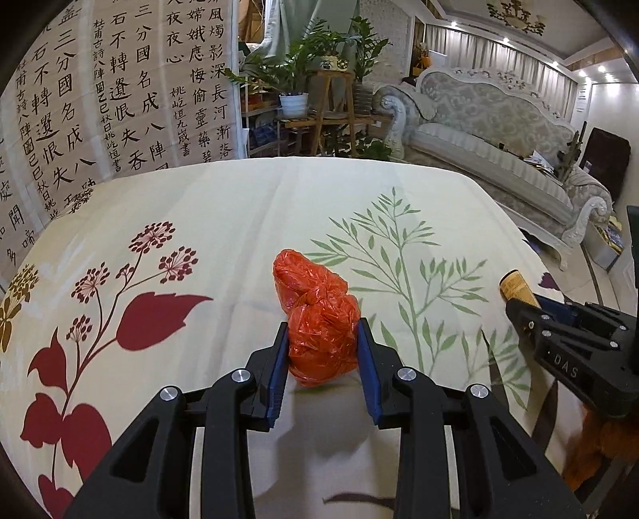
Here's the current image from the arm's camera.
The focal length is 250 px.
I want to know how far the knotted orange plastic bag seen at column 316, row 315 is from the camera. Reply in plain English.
Around 109 mm.
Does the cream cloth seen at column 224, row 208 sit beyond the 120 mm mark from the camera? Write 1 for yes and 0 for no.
1
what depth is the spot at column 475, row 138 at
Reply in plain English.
1231 mm from the camera.
